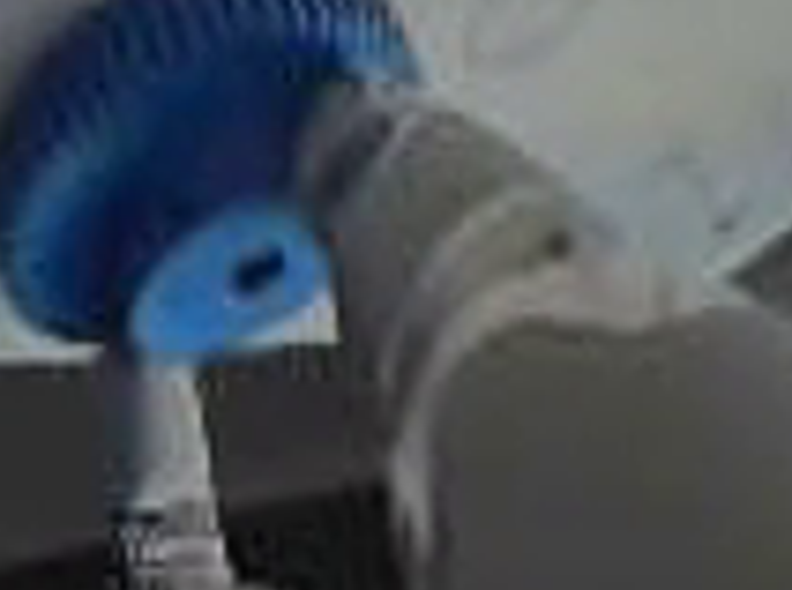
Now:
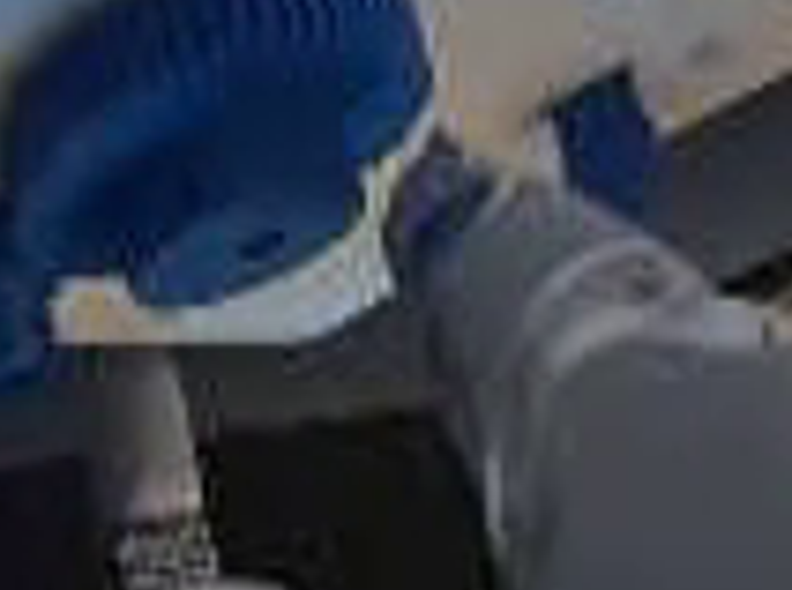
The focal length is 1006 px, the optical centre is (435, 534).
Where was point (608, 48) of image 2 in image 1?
out of view
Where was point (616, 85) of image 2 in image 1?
out of view
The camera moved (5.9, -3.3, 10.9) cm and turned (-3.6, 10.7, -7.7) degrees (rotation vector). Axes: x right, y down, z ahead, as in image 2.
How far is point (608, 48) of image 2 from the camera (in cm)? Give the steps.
Same point in image 1: out of view, so can't triangulate
Depth by eye: about 18.0 cm
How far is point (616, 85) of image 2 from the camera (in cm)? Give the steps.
Same point in image 1: out of view, so can't triangulate
Depth by eye: about 19.1 cm
